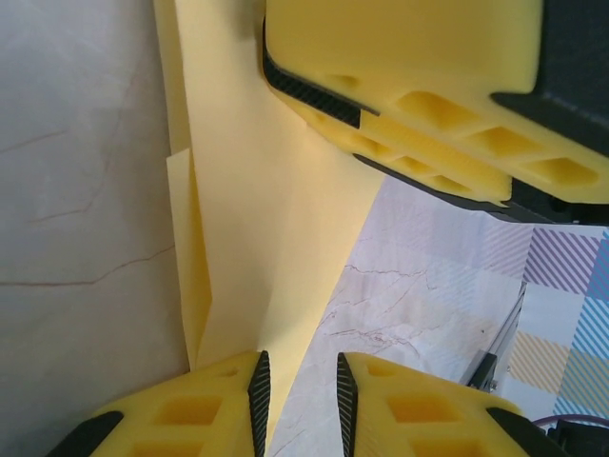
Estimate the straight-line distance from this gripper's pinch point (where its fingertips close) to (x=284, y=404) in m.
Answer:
0.030

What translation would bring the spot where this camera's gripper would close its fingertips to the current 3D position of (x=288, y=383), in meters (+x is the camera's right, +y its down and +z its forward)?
(-0.004, 0.011, 0.019)

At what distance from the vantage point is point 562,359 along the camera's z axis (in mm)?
567

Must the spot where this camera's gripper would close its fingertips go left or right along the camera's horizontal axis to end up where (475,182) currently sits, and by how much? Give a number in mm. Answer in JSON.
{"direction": "right", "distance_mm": 38}

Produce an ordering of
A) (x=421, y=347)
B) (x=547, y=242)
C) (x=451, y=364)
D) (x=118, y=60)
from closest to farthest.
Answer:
(x=118, y=60) < (x=421, y=347) < (x=451, y=364) < (x=547, y=242)

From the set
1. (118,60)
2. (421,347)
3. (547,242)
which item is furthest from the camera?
(547,242)

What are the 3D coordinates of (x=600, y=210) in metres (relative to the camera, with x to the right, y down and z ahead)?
(0.069, -0.004, 0.084)

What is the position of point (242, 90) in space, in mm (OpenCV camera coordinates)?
(-11, -27, 73)

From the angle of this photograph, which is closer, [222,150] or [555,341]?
[222,150]

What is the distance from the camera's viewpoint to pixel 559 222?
0.291 feet

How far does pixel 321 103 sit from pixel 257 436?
0.072 m

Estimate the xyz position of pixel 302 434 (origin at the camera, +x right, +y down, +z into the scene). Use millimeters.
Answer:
(1, 70, 127)

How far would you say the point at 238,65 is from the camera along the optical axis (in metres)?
0.071

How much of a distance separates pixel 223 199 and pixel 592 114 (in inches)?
2.37

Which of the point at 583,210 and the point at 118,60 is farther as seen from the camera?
the point at 583,210

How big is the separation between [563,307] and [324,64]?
64.8cm

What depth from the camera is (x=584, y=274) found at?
52.5 cm

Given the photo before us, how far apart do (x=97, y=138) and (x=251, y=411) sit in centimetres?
5.6

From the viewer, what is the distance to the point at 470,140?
60mm

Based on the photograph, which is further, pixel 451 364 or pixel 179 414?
pixel 451 364

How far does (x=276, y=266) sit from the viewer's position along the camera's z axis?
9.5 centimetres

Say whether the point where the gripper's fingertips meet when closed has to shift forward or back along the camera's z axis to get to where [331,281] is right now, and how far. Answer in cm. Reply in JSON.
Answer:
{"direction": "forward", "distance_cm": 2.5}

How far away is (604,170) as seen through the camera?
5.3cm

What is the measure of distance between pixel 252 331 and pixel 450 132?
6.4cm

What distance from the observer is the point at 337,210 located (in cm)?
11.0

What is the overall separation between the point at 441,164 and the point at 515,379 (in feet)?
2.243

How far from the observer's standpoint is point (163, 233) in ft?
0.227
